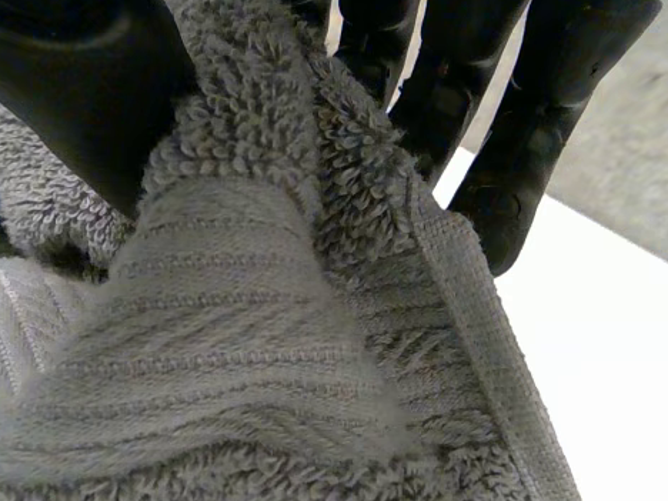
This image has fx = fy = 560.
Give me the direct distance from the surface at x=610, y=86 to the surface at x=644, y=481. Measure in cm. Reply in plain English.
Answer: Looks like 40 cm.
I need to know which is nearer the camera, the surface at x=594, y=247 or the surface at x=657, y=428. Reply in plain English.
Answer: The surface at x=657, y=428 is closer to the camera.
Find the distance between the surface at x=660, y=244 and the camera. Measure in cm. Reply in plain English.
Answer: About 61 cm from the camera.
